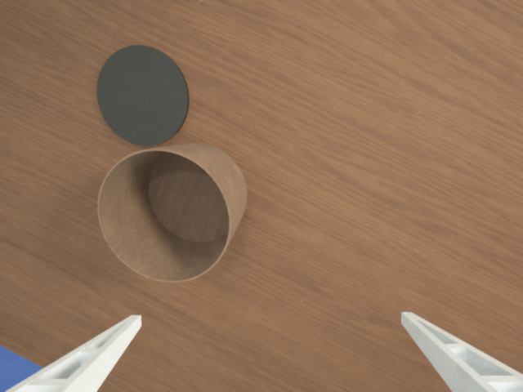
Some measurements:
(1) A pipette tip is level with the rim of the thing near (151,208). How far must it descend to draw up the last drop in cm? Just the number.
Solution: 7
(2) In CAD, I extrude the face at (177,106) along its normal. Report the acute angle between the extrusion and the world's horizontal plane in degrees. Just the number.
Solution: 90
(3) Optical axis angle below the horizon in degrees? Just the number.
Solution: 74
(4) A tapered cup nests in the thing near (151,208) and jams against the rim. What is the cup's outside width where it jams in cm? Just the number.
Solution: 10
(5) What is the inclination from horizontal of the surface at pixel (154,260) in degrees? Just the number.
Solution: 88
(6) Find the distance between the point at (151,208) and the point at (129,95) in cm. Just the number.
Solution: 11
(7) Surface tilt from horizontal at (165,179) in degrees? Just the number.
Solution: 0
